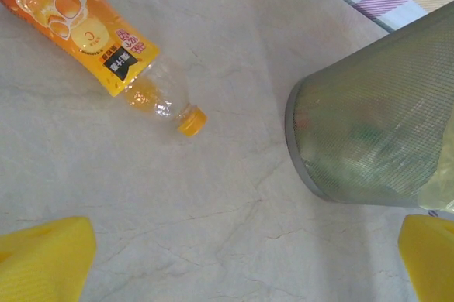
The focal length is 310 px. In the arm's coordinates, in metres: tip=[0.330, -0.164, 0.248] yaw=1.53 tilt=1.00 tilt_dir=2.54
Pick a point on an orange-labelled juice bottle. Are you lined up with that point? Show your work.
Orange-labelled juice bottle: pixel (85, 31)
Spot straight below the gripper: (79, 228)
Offset right in the picture: about -0.030 m
Offset up in the picture: about 0.154 m
Picture right, in the arm's axes = (cos(yaw), sin(yaw)) = (cos(1.53), sin(1.53)) = (0.041, 0.999)
Picture up, in the arm's axes = (-sin(yaw), cos(yaw)) = (-0.999, 0.041)
Move = offset right * picture right + offset up * picture up = -0.030 * (0.041, 0.999) + 0.154 * (-0.999, 0.041) = (-0.155, -0.024) m
New position = tip + move = (0.330, -0.164) + (-0.155, -0.024) = (0.175, -0.188) m
Distance to move = sqrt((-0.155)^2 + (-0.024)^2) = 0.157 m
Lined up (within 0.02 m)? 0.157 >= 0.02, so no
